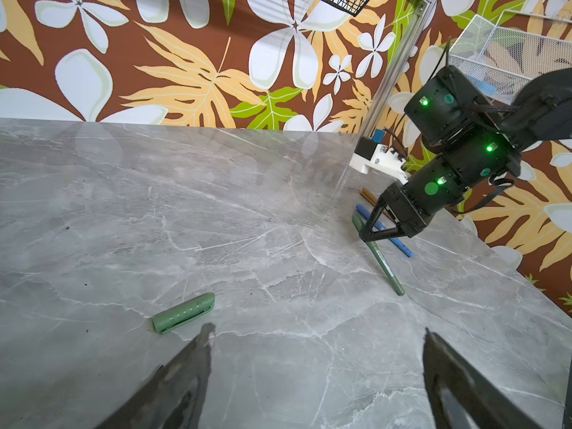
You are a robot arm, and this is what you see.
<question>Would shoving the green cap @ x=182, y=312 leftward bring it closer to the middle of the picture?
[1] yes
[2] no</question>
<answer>2</answer>
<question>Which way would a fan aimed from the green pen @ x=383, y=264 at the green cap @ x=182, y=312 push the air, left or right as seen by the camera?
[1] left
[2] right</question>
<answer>1</answer>
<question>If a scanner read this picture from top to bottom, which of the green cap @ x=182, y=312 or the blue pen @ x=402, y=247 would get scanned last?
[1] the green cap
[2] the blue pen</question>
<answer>1</answer>
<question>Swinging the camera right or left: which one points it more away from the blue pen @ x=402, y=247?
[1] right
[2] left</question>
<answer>2</answer>
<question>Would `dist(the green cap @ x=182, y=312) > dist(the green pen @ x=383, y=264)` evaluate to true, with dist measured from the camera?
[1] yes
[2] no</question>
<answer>2</answer>
